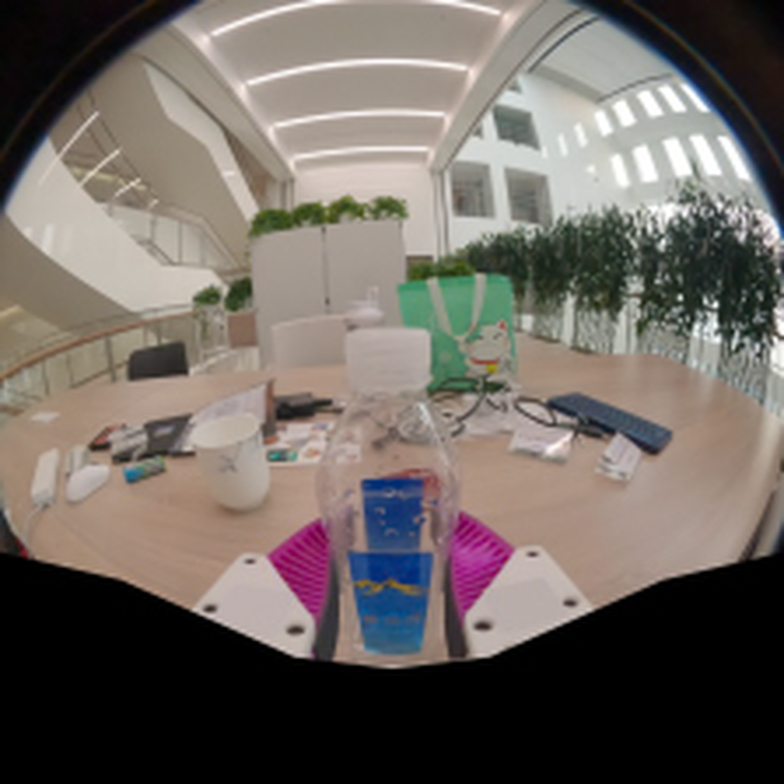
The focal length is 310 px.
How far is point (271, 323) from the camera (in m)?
2.91
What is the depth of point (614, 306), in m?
2.26
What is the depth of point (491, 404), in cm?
56.1
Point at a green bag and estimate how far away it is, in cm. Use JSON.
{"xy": [467, 320], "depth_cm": 64.0}
